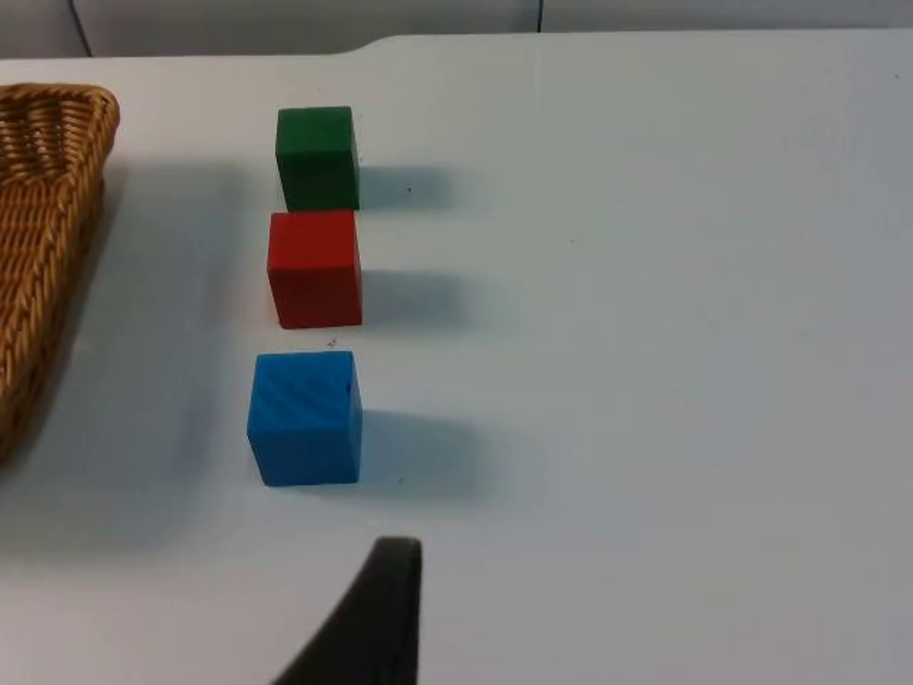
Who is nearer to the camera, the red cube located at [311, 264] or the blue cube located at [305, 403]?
The blue cube

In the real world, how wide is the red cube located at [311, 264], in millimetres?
51 millimetres

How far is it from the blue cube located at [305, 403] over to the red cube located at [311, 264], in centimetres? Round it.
10 centimetres

